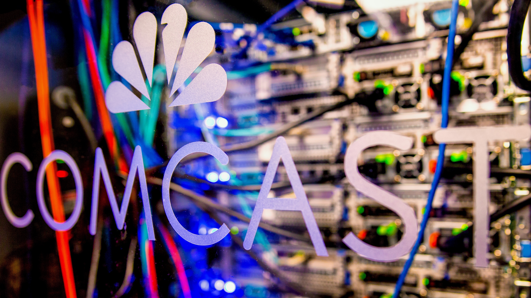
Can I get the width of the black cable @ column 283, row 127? Roughly 0.4 inches
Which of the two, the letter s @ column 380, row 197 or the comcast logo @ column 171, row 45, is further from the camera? The comcast logo
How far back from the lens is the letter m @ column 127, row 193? Roughly 17.1 inches
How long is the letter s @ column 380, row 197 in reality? Roughly 5.3 inches
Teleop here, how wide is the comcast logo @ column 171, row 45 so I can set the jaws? Roughly 5.5 inches
